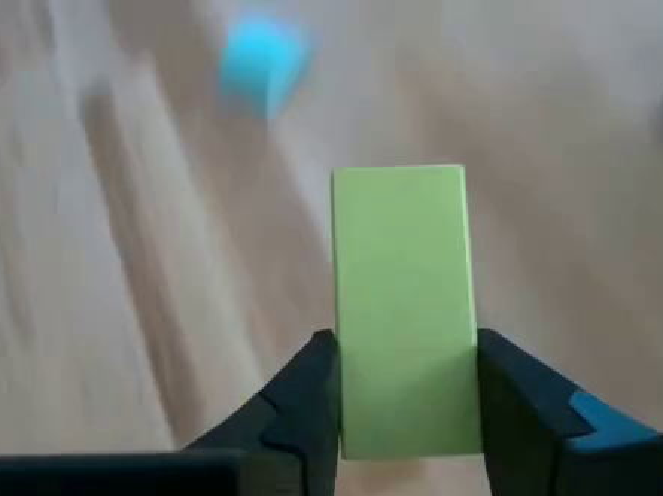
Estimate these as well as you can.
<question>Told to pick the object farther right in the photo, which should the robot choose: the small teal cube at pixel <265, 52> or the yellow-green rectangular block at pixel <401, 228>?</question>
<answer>the yellow-green rectangular block</answer>
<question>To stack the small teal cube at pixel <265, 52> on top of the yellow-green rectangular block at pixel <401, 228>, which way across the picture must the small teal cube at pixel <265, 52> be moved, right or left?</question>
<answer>right</answer>
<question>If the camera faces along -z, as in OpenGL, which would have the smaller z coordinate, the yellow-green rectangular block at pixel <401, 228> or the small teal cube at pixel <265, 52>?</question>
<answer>the small teal cube</answer>
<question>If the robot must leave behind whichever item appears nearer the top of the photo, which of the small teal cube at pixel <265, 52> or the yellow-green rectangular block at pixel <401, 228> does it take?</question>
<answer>the yellow-green rectangular block</answer>
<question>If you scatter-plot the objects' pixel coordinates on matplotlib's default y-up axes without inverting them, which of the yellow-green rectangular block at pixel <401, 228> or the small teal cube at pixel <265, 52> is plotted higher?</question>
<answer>the yellow-green rectangular block</answer>
